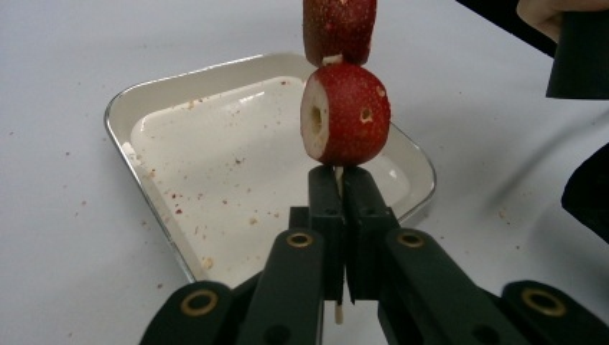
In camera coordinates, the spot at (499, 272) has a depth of 173 mm.
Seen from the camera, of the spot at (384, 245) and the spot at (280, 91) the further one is the spot at (280, 91).
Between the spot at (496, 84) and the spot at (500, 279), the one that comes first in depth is the spot at (500, 279).
